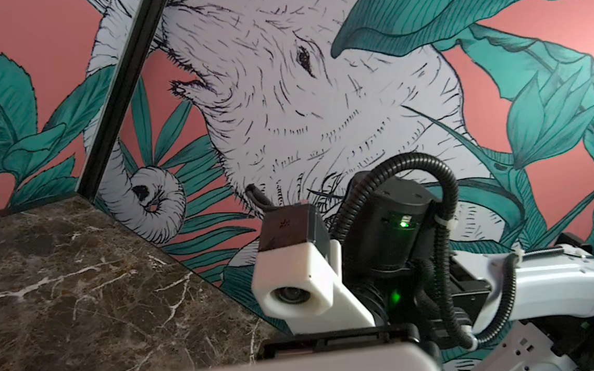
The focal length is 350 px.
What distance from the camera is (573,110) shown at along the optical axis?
65.5cm

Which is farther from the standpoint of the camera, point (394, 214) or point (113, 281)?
point (113, 281)

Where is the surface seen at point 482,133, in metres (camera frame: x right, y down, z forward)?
(0.347, -0.088, 0.683)

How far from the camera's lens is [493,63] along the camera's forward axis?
661 mm

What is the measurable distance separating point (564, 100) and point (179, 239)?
81.2 cm

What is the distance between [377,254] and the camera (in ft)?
0.814

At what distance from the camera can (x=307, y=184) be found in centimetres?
75.1

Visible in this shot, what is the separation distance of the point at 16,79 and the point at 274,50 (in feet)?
1.437

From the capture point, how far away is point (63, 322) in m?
0.475

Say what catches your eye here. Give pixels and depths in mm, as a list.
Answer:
- green light [404, 220]: 239 mm

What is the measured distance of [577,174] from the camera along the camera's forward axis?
67.2 cm

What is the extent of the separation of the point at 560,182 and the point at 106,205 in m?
0.970

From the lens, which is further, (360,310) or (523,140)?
(523,140)

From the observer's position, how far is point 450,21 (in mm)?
661

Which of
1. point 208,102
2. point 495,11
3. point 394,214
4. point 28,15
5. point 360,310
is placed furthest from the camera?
point 208,102

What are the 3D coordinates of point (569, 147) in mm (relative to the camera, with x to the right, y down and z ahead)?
(494, -61, 666)

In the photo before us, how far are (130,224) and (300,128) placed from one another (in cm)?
46.6

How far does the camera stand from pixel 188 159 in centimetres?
78.6
